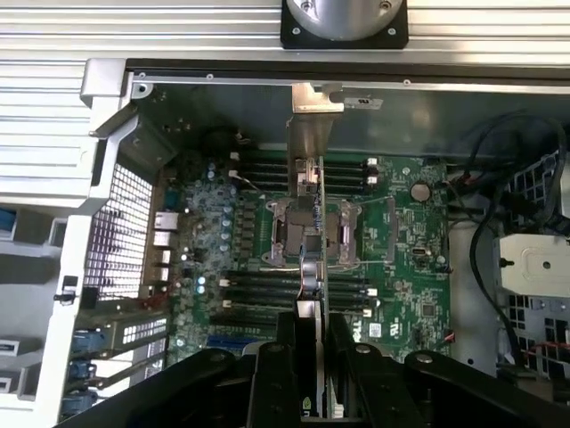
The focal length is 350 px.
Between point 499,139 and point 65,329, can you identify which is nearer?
point 65,329

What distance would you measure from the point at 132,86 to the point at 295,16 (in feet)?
0.891

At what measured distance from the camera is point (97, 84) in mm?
252

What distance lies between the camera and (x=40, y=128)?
1.453ft

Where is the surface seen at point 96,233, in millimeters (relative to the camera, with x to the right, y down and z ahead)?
(-140, 11, 259)

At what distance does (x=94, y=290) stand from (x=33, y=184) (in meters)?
0.274

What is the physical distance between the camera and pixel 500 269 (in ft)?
0.907

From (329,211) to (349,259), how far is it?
5.5 centimetres

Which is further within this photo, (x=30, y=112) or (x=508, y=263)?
(x=30, y=112)

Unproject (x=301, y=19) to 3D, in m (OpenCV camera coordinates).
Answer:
(0.021, -0.245, 0.428)

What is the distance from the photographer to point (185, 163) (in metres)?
0.395

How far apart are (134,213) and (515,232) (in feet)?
1.186

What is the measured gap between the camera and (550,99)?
24.2cm

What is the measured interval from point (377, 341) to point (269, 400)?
0.966ft

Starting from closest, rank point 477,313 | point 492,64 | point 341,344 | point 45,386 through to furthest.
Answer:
point 341,344
point 45,386
point 477,313
point 492,64

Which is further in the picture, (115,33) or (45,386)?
(115,33)

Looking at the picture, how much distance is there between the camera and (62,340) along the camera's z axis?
21.7 centimetres

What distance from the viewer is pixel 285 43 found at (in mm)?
438

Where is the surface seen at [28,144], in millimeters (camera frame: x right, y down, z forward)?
(-325, -94, 440)

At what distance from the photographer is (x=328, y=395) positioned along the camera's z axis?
0.418 feet

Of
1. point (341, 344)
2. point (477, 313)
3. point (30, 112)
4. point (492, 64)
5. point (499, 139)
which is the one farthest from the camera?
point (30, 112)

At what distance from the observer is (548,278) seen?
0.888 feet

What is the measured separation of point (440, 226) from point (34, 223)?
1.460ft
